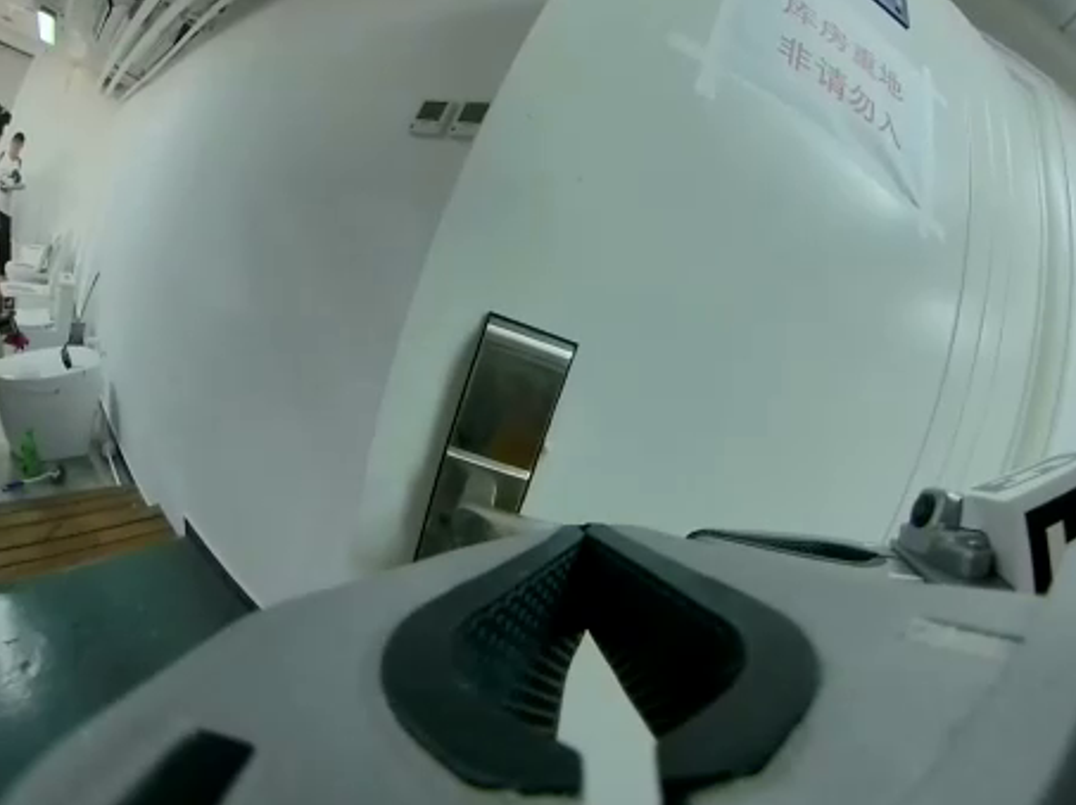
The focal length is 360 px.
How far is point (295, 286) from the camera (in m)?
0.734
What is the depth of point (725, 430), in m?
0.282
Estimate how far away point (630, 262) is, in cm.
25.9
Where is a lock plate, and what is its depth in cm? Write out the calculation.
Location: (495, 430)
Endpoints: (449, 434), (537, 463)
Size in pixels = √((537 − 449)² + (463 − 434)²) = 93 px
True size ≈ 6.7 cm
Depth = focal length × true size ÷ size in pixels = 360 × 6.7 ÷ 93 = 25.9 cm
